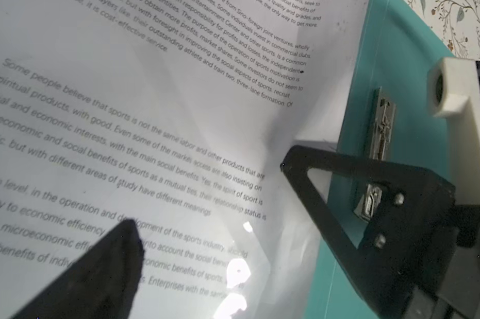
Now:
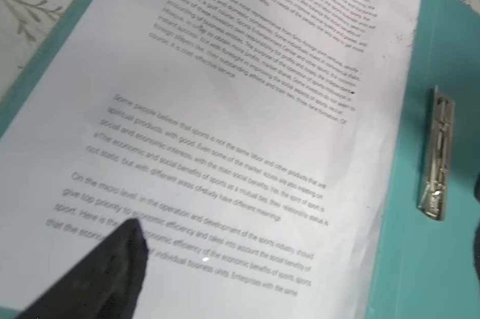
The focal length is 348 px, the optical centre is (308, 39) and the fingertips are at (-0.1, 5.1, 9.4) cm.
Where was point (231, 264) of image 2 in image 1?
[149, 267]
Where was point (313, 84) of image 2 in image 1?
[256, 66]
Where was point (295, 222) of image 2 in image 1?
[227, 217]
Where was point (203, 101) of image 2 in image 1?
[125, 75]
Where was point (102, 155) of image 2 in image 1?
out of view
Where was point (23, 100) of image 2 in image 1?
out of view
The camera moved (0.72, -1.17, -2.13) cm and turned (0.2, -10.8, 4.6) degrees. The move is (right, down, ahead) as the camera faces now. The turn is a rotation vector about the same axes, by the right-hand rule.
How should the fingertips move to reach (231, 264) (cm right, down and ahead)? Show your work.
In image 1: (149, 267)
Lens distortion: small
With the camera's turn undone = (149, 267) rotated by (-0.2, 10.8, -4.6) degrees = (240, 264)
Shift in x = 240 - 231 = 9 px, too small to triangulate
Depth by eye ≈ 19.0 cm
Right of the camera ≈ -4.2 cm
Down from the camera ≈ 11.5 cm
Offset = (right, down, depth) - fingertips = (-4.2, 11.5, 19.0) - (-0.1, 5.1, 9.4) = (-4.1, 6.4, 9.6) cm
Between the fingers? no
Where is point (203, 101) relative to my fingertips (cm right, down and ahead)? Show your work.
In image 1: (125, 75)
Lens distortion: small, but non-square pixels can throw off triangulation
Depth by eye ≈ 20.5 cm
Right of the camera ≈ -6.2 cm
Down from the camera ≈ 3.4 cm
Offset = (right, down, depth) - fingertips = (-6.2, 3.4, 20.5) - (-0.1, 5.1, 9.4) = (-6.1, -1.7, 11.1) cm
Between the fingers? no
